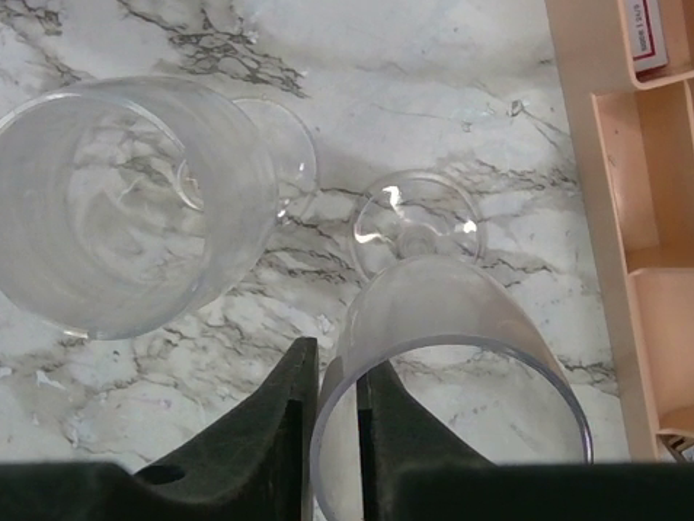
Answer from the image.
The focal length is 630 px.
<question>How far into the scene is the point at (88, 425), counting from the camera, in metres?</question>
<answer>Looks like 0.355 metres.</answer>
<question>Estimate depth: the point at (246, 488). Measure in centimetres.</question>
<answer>6.5 centimetres, roughly.</answer>
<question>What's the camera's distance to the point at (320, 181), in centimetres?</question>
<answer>Approximately 31.9 centimetres.</answer>
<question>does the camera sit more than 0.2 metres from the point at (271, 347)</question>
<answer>yes</answer>
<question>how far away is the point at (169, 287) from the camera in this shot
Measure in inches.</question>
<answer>About 5.9 inches from the camera.</answer>
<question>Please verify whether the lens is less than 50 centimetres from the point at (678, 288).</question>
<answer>yes</answer>
